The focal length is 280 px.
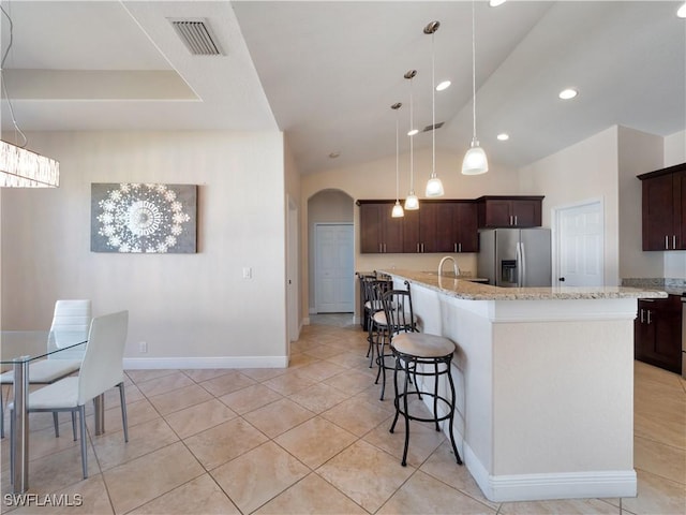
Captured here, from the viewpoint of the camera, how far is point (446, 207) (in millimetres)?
5246

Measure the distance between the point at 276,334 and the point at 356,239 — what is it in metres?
2.69

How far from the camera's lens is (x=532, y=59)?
2.88 m

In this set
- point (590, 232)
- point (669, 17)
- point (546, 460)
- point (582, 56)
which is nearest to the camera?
point (546, 460)

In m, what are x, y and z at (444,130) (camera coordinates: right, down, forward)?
(1.70, -2.13, 4.72)

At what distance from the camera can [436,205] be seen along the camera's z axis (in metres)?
5.25

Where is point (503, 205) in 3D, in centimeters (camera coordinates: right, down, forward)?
(282, -91, 495)

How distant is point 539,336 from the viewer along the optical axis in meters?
1.52

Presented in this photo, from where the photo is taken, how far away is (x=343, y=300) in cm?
654

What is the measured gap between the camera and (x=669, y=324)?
10.3 feet

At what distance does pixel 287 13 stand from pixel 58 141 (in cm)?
326

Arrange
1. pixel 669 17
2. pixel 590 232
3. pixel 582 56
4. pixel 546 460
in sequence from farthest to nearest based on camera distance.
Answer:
pixel 590 232, pixel 582 56, pixel 669 17, pixel 546 460

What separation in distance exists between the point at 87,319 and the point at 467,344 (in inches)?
120

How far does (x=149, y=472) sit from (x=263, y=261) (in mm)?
2031

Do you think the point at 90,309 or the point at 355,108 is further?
the point at 355,108

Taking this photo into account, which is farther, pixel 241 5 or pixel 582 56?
pixel 582 56

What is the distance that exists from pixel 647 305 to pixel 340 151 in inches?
175

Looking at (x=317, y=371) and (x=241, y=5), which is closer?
(x=241, y=5)

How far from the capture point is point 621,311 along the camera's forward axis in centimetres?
151

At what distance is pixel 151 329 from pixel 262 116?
2.69 metres

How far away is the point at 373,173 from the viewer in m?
5.47

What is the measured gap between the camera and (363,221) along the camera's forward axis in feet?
17.3

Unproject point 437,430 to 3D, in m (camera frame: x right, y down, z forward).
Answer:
(0.72, 1.31, 2.13)
